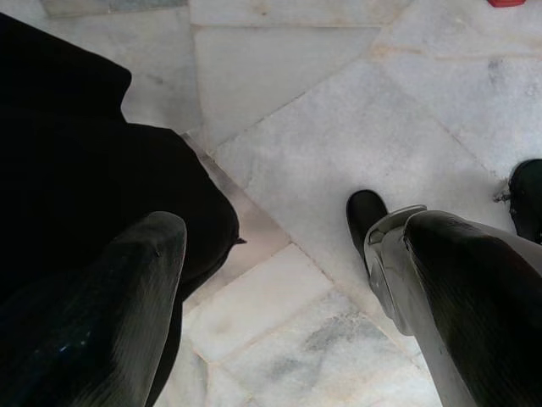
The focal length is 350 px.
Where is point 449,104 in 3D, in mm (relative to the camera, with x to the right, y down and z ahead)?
(299, -169, 590)

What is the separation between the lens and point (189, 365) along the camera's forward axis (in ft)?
2.314

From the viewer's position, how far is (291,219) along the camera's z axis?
64.1cm

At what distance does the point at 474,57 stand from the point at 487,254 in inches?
25.34

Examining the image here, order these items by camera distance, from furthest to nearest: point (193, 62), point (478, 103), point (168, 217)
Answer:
point (193, 62) → point (478, 103) → point (168, 217)

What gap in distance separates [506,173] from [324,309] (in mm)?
389

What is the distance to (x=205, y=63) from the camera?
65.4 cm

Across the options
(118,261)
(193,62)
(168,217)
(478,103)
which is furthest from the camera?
(193,62)

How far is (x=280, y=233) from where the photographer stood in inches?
25.42

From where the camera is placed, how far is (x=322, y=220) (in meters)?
0.630

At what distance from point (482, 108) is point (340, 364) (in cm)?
51.5

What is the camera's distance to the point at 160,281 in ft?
0.251

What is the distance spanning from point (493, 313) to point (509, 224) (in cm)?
63.1

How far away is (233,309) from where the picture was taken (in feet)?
2.208

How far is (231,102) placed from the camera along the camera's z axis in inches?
25.56

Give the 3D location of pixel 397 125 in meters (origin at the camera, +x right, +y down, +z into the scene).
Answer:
(0.215, -0.135, 0.604)

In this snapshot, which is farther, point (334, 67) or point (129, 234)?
point (334, 67)

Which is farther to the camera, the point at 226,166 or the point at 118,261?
the point at 226,166

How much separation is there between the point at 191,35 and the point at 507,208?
64.3 centimetres

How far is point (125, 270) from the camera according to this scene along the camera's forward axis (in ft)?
0.208

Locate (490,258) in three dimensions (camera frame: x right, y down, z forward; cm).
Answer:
(4.2, 1.0, 6.7)

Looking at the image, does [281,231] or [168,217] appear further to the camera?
[281,231]

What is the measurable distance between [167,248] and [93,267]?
0.018m
